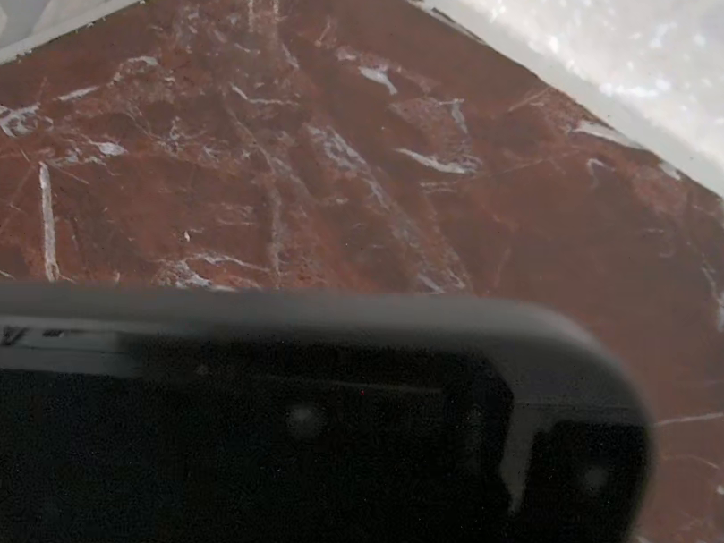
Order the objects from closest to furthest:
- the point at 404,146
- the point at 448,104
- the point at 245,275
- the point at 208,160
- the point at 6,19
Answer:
the point at 245,275 < the point at 208,160 < the point at 404,146 < the point at 448,104 < the point at 6,19

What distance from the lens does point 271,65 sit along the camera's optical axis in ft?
1.060

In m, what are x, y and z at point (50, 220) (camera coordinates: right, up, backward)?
(-0.135, 0.022, -0.242)

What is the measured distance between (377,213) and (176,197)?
0.089 m

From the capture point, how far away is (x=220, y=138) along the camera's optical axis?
28.7 cm

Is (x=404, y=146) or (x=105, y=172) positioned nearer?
(x=105, y=172)

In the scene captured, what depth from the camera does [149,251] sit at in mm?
243

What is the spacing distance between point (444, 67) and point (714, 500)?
213 mm

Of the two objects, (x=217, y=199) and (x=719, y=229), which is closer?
(x=217, y=199)

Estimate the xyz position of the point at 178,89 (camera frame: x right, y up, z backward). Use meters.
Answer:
(-0.094, 0.087, -0.302)

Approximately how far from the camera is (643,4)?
1.141 feet

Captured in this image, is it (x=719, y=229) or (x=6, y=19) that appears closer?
(x=719, y=229)

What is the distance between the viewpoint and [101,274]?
0.232 metres

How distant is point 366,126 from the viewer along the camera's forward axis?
308mm

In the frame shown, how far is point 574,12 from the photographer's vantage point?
37.0cm

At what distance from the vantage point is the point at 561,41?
0.383 meters

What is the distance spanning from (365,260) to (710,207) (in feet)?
0.498

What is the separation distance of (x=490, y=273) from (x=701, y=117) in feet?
0.500

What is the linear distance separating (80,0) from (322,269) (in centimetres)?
28.5

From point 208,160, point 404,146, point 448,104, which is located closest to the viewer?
point 208,160

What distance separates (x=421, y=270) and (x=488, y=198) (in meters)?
0.052

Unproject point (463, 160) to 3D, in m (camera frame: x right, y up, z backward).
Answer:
(0.042, 0.047, -0.305)

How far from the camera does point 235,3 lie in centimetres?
34.9
